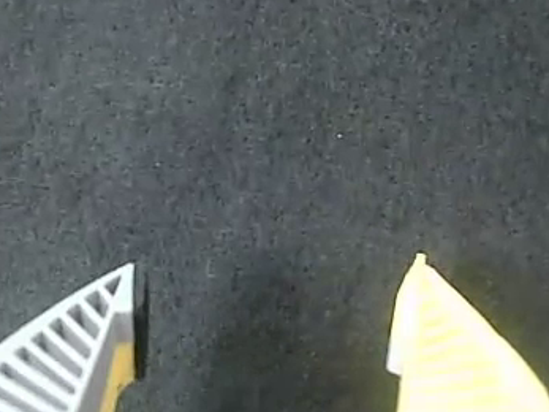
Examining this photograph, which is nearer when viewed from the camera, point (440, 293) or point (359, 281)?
point (440, 293)

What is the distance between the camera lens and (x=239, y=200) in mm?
154

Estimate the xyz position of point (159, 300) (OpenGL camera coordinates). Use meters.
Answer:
(-0.024, -0.020, -0.150)

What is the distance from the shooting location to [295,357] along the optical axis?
0.486ft

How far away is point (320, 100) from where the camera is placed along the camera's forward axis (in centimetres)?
15.8

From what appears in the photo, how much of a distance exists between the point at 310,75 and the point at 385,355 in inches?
2.39

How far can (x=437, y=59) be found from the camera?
0.525 feet

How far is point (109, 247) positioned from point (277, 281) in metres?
0.036

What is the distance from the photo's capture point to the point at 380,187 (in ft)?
0.508

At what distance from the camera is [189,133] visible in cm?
15.7

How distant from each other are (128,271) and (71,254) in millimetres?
40

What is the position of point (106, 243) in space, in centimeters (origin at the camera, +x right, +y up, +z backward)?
(-3.6, -0.8, -15.2)

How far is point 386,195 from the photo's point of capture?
0.507ft

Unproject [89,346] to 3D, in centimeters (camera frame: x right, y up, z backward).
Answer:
(-2.6, -2.0, -10.0)

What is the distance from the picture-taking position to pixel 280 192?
0.507ft

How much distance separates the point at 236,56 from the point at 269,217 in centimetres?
3.7

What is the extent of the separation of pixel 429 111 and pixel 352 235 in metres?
0.031

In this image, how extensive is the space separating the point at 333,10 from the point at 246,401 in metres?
0.086

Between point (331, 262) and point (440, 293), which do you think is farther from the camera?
point (331, 262)

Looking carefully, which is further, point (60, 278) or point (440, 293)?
point (60, 278)

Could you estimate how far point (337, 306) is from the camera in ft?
0.492
